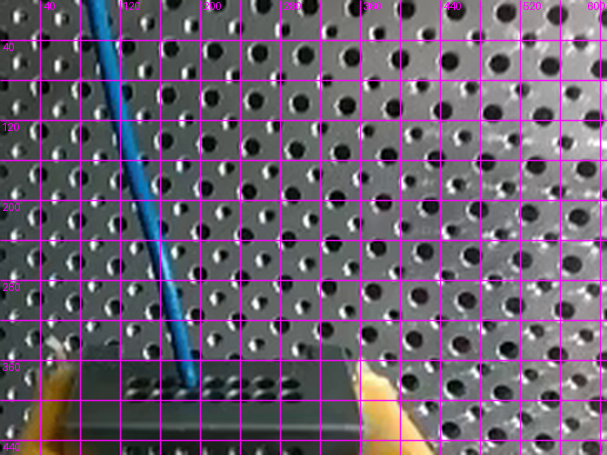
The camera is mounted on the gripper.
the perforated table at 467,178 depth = 15 inches.
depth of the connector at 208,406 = 4 inches.
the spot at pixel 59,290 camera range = 15 inches.
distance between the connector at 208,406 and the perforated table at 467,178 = 11 inches.
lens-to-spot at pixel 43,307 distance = 15 inches.
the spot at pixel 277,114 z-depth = 15 inches.
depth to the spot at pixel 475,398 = 15 inches.
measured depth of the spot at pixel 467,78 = 14 inches.
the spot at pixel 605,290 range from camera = 15 inches.
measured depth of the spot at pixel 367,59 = 14 inches.
